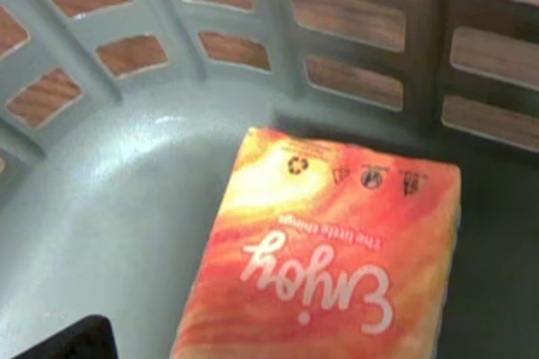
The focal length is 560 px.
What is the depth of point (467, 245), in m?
0.149
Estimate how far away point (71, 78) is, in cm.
15.6
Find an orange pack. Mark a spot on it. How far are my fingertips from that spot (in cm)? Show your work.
Where the fingertips would meet: pixel (348, 350), depth ≈ 9.5 cm
Orange pack: pixel (380, 202), depth ≈ 12.6 cm
Ahead = object depth - fingertip depth = 12.6 - 9.5 = 3.1 cm
Right of the fingertips ≈ 0.7 cm
Down from the fingertips ≈ -2.2 cm
Distance = sqrt(ahead^2 + right^2 + down^2) = sqrt(3.1^2 + 0.7^2 + (-2.2)^2) = 3.9 cm
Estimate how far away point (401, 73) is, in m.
0.142
